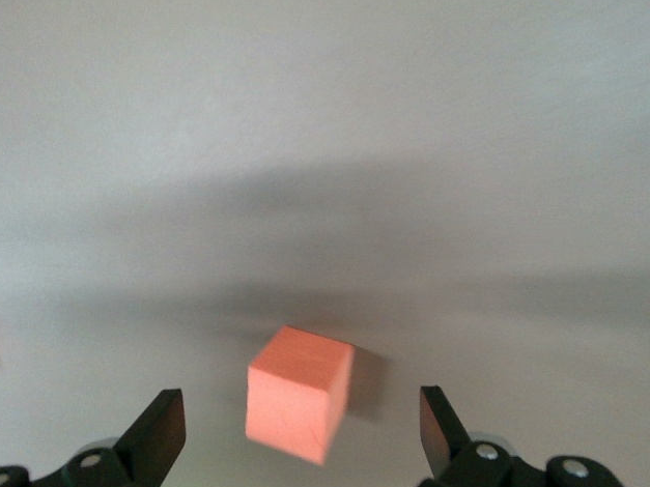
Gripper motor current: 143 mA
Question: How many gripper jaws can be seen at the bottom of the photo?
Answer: Two jaws

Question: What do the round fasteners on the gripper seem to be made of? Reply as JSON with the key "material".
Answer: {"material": "metal"}

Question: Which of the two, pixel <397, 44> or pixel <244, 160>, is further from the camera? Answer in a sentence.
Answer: Given pixel <397, 44> and pixel <244, 160>, the farther one from the lens is pixel <244, 160>.

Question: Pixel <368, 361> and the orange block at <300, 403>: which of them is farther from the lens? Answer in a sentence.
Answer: Of pixel <368, 361> and the orange block at <300, 403>, the more distant from the viewpoint is pixel <368, 361>.

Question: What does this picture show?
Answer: A coral-orange block rests on a plain pale grey surface between the two dark jaws of a gripper.

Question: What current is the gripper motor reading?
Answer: The gripper motor current is 143 mA.

